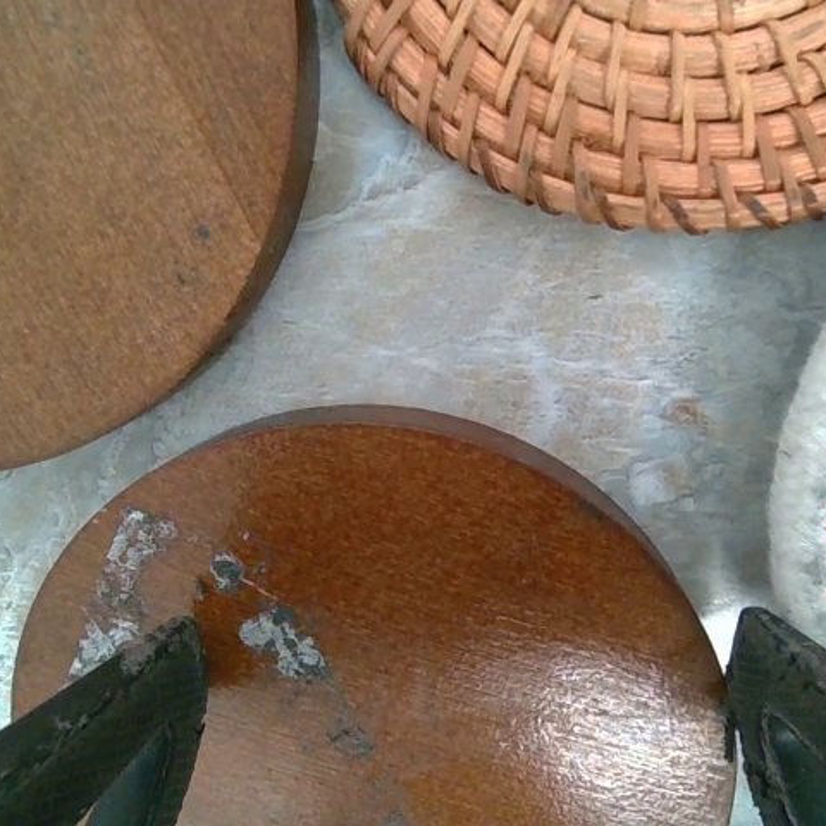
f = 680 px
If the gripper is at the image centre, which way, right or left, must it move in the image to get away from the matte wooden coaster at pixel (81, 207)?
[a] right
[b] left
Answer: [a]
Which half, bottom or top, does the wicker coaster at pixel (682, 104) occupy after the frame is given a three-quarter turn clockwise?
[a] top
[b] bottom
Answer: [a]
